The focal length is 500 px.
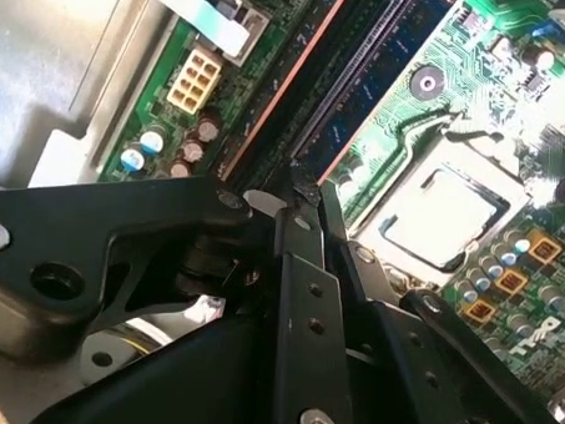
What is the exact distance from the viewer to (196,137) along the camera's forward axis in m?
0.164

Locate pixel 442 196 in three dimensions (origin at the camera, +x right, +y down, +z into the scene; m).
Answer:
(0.060, -0.006, 0.185)

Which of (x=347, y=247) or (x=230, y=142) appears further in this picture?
(x=230, y=142)

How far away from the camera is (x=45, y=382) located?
0.215 feet

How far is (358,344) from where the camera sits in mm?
97

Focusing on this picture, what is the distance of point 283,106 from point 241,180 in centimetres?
3.1

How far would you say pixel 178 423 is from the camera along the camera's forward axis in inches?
2.45

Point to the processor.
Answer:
(444, 216)

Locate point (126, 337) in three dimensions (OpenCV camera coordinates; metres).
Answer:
(-0.070, 0.057, 0.222)

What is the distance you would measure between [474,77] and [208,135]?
0.302 feet

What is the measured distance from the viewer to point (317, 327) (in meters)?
0.084

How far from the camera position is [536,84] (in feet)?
0.556

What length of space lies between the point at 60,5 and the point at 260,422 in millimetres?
162

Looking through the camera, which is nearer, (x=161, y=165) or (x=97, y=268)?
(x=97, y=268)

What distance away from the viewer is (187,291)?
0.347 feet

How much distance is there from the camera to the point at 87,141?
0.184 metres

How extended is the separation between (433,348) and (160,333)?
0.505ft

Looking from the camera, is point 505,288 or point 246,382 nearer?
point 246,382
